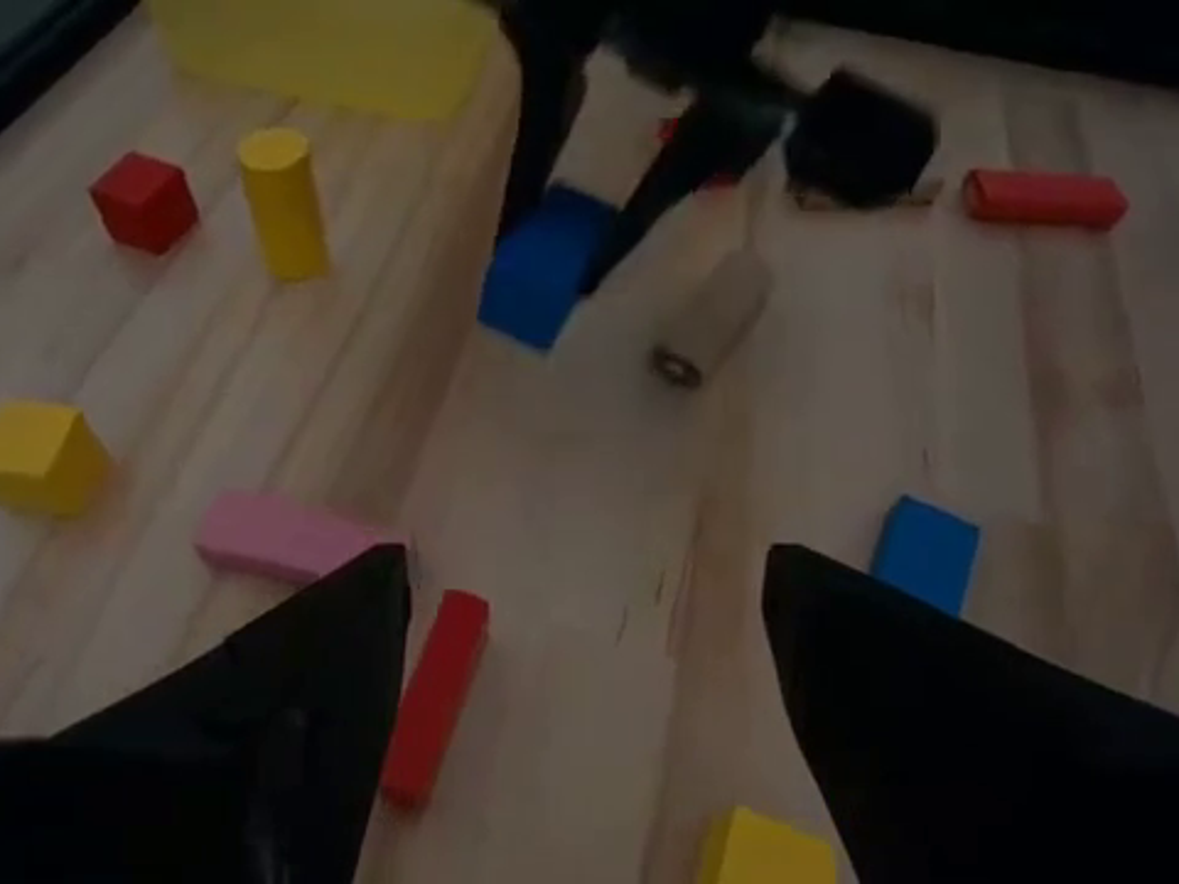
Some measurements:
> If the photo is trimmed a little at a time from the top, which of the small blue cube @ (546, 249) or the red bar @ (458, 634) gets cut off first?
the small blue cube
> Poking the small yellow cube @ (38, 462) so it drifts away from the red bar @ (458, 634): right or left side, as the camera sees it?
right
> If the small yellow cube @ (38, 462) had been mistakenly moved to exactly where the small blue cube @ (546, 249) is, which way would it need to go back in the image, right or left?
left
